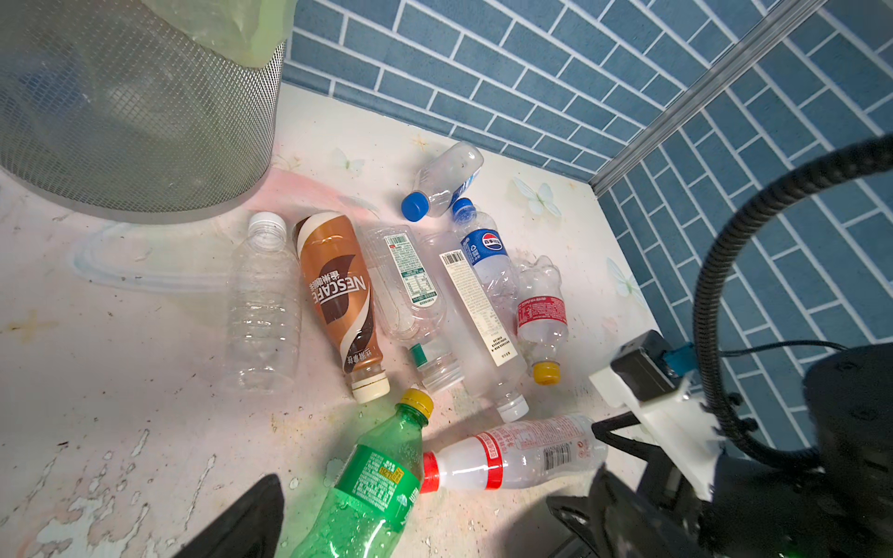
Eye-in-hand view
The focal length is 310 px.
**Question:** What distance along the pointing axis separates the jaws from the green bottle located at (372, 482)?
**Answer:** 8 centimetres.

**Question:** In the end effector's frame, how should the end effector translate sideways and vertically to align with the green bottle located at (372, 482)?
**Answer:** Left 4 centimetres / down 11 centimetres.

